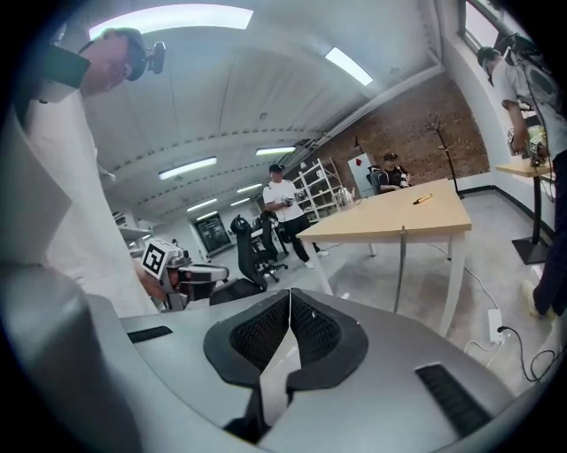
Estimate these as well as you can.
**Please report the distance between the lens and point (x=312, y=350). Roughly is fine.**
Around 68 millimeters.

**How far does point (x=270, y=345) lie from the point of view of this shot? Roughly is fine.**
That's 74 millimeters.

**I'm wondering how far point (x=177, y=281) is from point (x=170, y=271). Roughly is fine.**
Just about 25 millimeters.

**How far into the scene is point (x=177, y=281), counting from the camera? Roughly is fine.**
Approximately 214 millimeters.

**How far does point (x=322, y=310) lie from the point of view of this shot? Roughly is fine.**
It's 69 millimeters away.

